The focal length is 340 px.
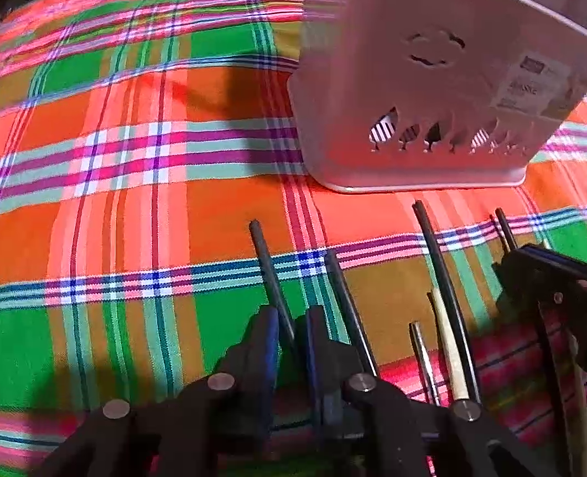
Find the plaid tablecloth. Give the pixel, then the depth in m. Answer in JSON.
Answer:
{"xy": [76, 172], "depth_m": 0.144}

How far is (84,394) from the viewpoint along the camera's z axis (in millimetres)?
102

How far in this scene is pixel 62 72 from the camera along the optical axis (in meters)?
0.179

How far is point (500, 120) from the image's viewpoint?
133mm

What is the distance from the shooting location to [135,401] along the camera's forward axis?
106 mm

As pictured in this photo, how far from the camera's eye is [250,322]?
0.122m

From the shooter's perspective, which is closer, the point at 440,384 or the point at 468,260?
the point at 440,384

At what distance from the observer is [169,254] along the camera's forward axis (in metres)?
0.132

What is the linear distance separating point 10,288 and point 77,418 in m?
0.065

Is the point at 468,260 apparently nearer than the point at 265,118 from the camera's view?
Yes

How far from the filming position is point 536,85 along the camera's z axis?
0.362 feet

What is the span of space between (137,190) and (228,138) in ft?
0.173

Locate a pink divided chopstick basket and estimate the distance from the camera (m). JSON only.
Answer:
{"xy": [436, 73], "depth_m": 0.107}

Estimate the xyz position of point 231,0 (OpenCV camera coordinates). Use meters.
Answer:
(-0.052, -0.199, 0.230)

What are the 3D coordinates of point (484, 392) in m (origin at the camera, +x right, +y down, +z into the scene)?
(0.082, 0.067, 0.119)

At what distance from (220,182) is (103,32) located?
0.190 metres

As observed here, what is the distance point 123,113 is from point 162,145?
0.127 ft

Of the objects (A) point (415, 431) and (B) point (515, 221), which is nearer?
(A) point (415, 431)

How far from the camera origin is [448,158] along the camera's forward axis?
0.155 meters
